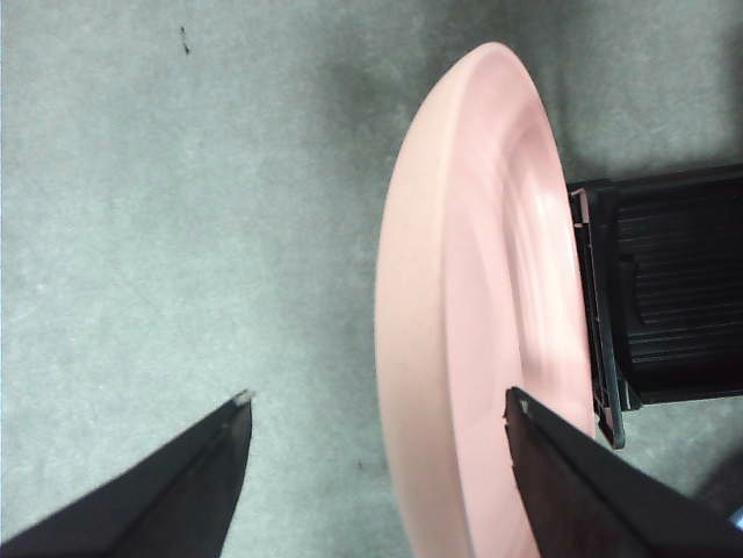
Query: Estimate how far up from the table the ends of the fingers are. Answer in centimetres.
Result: I'd estimate 17.6 cm.
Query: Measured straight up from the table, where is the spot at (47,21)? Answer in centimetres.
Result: It's 0.0 cm up.
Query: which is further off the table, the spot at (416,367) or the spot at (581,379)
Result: The spot at (416,367) is higher.
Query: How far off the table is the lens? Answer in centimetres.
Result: It's 29.5 cm up.
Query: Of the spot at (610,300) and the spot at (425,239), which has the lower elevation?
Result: It's the spot at (610,300).
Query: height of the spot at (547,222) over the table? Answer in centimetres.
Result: Its height is 5.6 cm.
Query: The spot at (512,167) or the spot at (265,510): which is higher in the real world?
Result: The spot at (512,167) is higher.
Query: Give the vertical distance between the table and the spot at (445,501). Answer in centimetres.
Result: It's 18.1 cm up.
